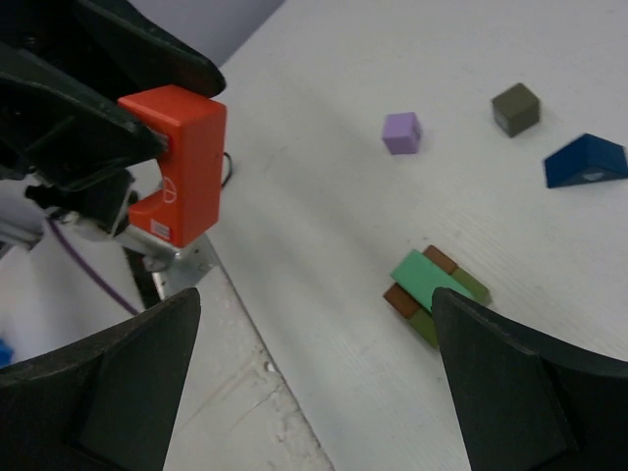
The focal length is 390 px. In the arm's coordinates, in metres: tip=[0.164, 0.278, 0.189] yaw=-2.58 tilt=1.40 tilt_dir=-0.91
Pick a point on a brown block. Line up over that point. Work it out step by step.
Brown block: at (437, 257)
Going straight down, the gripper lands at: (438, 371)
Offset right in the image ≈ 0.018 m
Offset up in the image ≈ 0.082 m
Image right, in the arm's axes = (cos(yaw), sin(yaw)) = (cos(-2.58), sin(-2.58)) = (-0.846, -0.533)
Image up, in the arm's axes = (-sin(yaw), cos(yaw)) = (0.533, -0.846)
Move = offset right · image right + offset up · image up = 0.018 · (-0.846, -0.533) + 0.082 · (0.533, -0.846) = (0.028, -0.079) m
New position = tip + move = (0.164, 0.278) + (0.028, -0.079) = (0.192, 0.199) m
Distance to move = √(0.028² + (-0.079)²) = 0.084 m
Lined up already (within 0.02 m)? 0.084 ≥ 0.02, so no
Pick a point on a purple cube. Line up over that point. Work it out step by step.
Purple cube: at (402, 130)
Going straight down, the gripper lands at: (438, 371)
Offset right in the image ≈ 0.005 m (measured parallel to the ground, though from here the point appears left of the landing spot)
Offset up in the image ≈ 0.222 m
Image right, in the arm's axes = (cos(yaw), sin(yaw)) = (cos(-2.58), sin(-2.58)) = (-0.846, -0.533)
Image up, in the arm's axes = (-sin(yaw), cos(yaw)) = (0.533, -0.846)
Move = offset right · image right + offset up · image up = 0.005 · (-0.846, -0.533) + 0.222 · (0.533, -0.846) = (0.114, -0.190) m
New position = tip + move = (0.164, 0.278) + (0.114, -0.190) = (0.278, 0.088) m
Distance to move = √(0.114² + (-0.190)²) = 0.222 m
Lined up already (within 0.02 m)? 0.222 ≥ 0.02, so no
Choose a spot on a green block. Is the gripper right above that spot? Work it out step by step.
Green block: at (419, 277)
Going straight down, the gripper lands at: (438, 371)
Offset right in the image ≈ 0.004 m
Offset up in the image ≈ 0.063 m
Image right, in the arm's axes = (cos(yaw), sin(yaw)) = (cos(-2.58), sin(-2.58)) = (-0.846, -0.533)
Image up, in the arm's axes = (-sin(yaw), cos(yaw)) = (0.533, -0.846)
Move = offset right · image right + offset up · image up = 0.004 · (-0.846, -0.533) + 0.063 · (0.533, -0.846) = (0.030, -0.055) m
New position = tip + move = (0.164, 0.278) + (0.030, -0.055) = (0.194, 0.223) m
Distance to move = √(0.030² + (-0.055)²) = 0.063 m
Lined up (within 0.02 m)? 0.063 ≥ 0.02, so no
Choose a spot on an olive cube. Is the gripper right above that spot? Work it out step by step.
Olive cube: at (517, 105)
Going straight down, the gripper lands at: (438, 371)
Offset right in the image ≈ 0.105 m
Offset up in the image ≈ 0.208 m
Image right, in the arm's axes = (cos(yaw), sin(yaw)) = (cos(-2.58), sin(-2.58)) = (-0.846, -0.533)
Image up, in the arm's axes = (-sin(yaw), cos(yaw)) = (0.533, -0.846)
Move = offset right · image right + offset up · image up = 0.105 · (-0.846, -0.533) + 0.208 · (0.533, -0.846) = (0.022, -0.232) m
New position = tip + move = (0.164, 0.278) + (0.022, -0.232) = (0.186, 0.046) m
Distance to move = √(0.022² + (-0.232)²) = 0.233 m
Lined up (within 0.02 m)? 0.233 ≥ 0.02, so no
